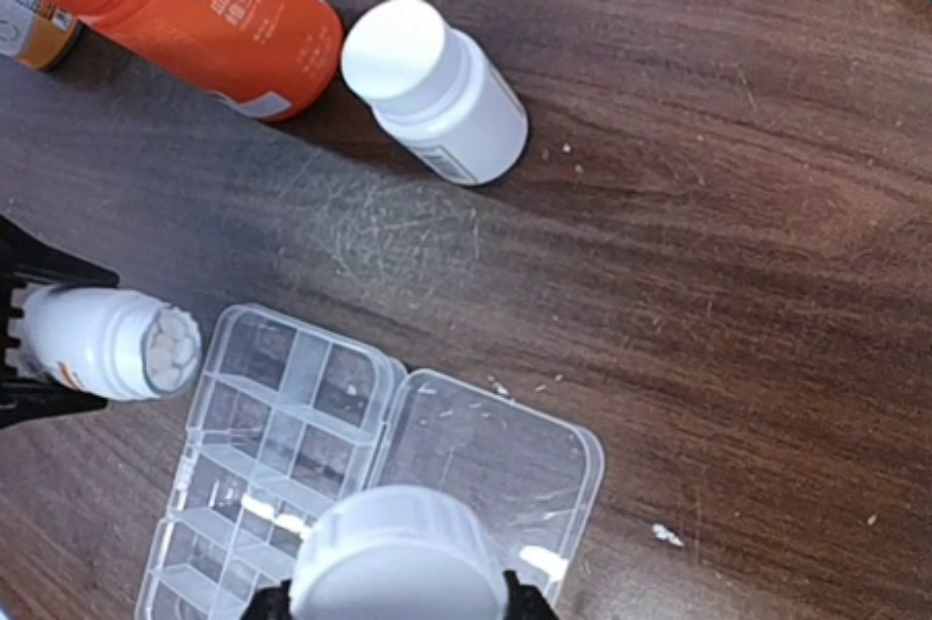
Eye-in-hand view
Prompt: Suppose the small white bottle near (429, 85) doesn't move. Would the white bottle cap near (398, 590) have to travel farther from the camera or closer to the camera to reach it?
Response: farther

Prompt: Should the small white bottle go down or up in the frame in order to reach the white bottle cap near (398, 590)?
Response: down

Prompt: Does the small white bottle come in narrower than 2 centimetres? Return a boolean.
Response: false

